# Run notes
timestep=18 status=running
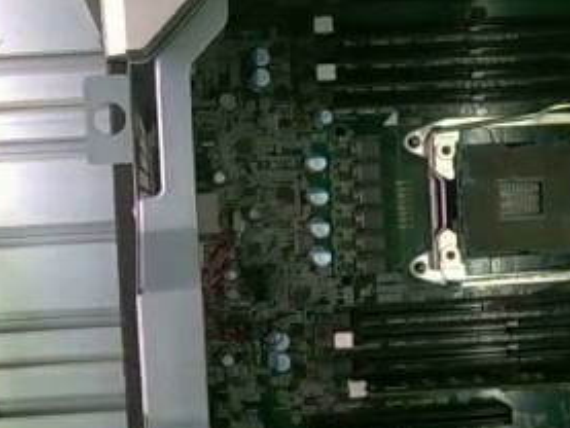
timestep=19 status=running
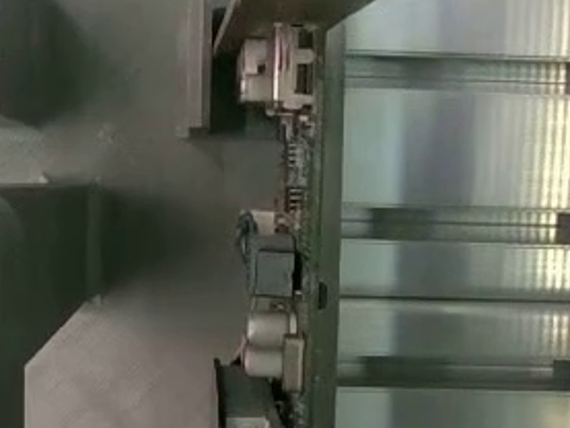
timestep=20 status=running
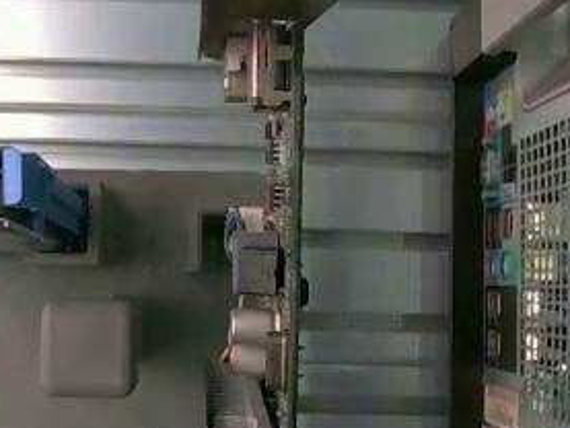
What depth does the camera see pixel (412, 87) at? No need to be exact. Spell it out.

forty-one centimetres

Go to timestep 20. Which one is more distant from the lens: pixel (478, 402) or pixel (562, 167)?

pixel (478, 402)

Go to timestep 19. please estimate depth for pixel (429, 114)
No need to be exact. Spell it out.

twenty-two centimetres

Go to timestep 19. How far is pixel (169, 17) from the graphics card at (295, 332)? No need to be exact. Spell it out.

ten centimetres

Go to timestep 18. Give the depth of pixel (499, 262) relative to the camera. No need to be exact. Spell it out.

thirty-seven centimetres

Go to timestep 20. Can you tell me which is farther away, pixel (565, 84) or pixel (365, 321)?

pixel (365, 321)

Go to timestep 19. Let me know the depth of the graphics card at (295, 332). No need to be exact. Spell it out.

fourteen centimetres

